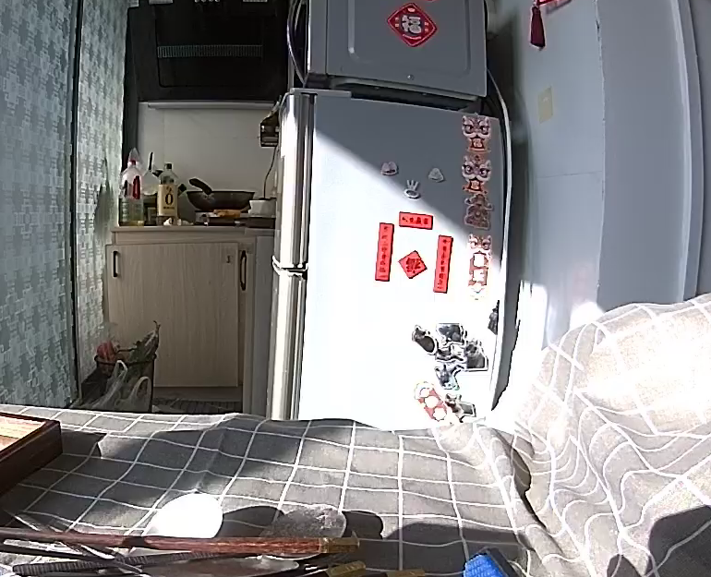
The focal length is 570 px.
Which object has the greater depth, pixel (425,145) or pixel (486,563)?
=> pixel (425,145)
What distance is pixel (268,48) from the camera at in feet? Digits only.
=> 8
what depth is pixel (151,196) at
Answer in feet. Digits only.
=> 7
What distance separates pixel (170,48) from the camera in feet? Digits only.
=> 8
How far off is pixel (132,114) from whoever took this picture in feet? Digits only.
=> 8
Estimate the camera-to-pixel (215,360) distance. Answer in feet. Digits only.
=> 7
